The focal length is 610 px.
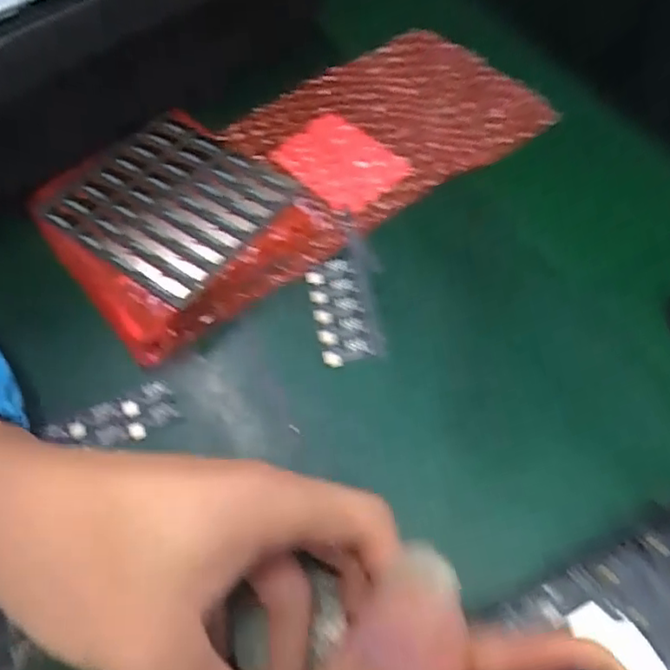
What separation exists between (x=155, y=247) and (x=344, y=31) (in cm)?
28.1

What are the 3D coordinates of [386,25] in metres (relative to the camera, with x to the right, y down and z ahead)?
(0.044, -0.263, 0.512)

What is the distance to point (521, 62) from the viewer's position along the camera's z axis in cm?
76.6

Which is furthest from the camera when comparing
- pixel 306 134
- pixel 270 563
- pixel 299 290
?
pixel 306 134

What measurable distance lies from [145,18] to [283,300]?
17.1cm

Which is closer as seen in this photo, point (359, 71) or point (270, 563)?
point (270, 563)

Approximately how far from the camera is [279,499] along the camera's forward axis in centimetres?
20.5

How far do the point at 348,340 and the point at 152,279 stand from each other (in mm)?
101

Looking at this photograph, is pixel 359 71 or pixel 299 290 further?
pixel 359 71

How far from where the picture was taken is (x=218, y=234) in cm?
31.7

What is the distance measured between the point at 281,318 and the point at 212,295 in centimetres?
3.6

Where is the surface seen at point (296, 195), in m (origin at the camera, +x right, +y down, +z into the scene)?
(-0.022, -0.079, 0.343)

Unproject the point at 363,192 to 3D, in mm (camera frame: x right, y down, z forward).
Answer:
(16, -82, 350)

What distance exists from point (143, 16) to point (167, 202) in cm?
10.0

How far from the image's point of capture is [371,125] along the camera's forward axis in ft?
1.241

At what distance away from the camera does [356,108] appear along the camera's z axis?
0.389 m

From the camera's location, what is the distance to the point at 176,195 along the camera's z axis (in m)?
0.335

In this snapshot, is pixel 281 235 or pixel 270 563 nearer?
pixel 270 563

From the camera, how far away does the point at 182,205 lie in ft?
1.086

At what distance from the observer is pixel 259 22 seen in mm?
409

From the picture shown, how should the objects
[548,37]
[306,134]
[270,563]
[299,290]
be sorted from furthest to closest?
[548,37] > [306,134] > [299,290] > [270,563]

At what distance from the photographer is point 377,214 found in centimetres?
34.4

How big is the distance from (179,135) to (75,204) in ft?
0.240
